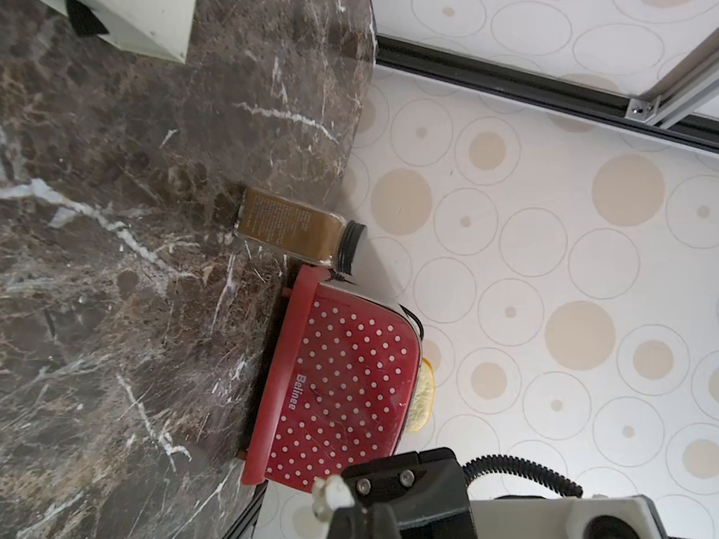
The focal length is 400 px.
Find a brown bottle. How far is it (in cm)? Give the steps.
Location: (314, 234)
Edges: (240, 211), (356, 249)
Apparent size = sqrt((356 - 240)^2 + (249 - 211)^2) = 122 px
Physical size ≈ 10.2 cm
Depth = focal length * physical size / apparent size = 400 * 10.2 / 122 = 33.4 cm
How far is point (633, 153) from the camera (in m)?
0.628
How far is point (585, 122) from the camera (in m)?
0.638
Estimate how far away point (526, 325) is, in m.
0.660
